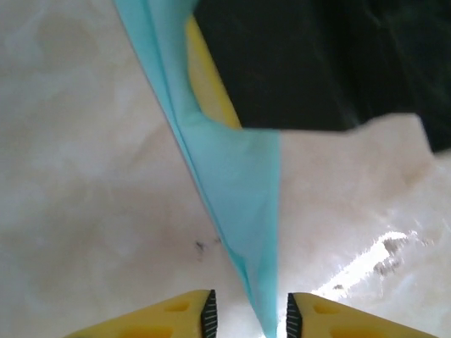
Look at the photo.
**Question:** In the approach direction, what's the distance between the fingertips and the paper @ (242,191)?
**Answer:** 5.4 centimeters

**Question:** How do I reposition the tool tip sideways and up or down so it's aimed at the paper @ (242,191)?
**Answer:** 0.4 centimeters left and 0.9 centimeters up

